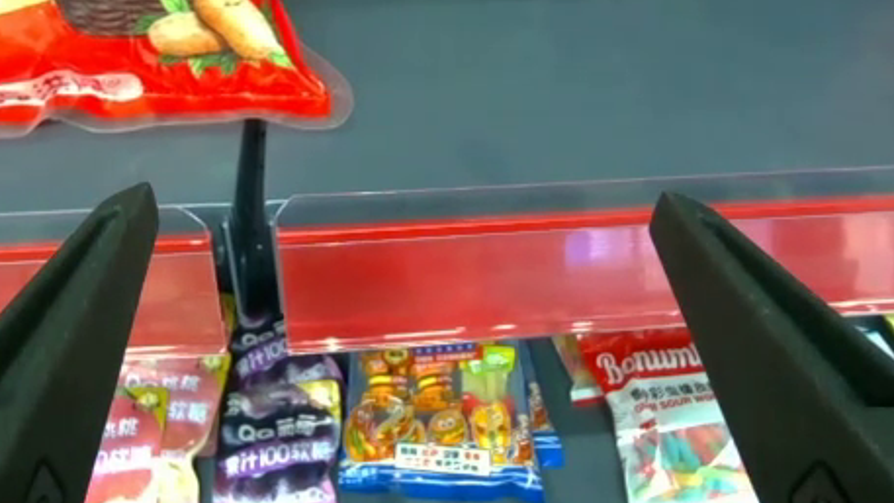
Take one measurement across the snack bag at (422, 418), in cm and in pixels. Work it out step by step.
Physical size ≈ 15.7 cm
Edges: (348, 414), (528, 424)
Size in the image = √((528 - 348)² + (424 - 414)²) = 180 px
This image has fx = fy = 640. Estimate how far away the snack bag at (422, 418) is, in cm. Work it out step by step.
Distance from the camera = focal length × physical size / size in the image = 640 × 15.7 / 180 = 55.8 cm
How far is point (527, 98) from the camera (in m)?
0.23
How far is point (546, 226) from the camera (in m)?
0.20
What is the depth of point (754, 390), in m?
0.10
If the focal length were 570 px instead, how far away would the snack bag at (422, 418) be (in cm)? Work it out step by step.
Distance from the camera = focal length × physical size / size in the image = 570 × 15.7 / 180 = 49.7 cm
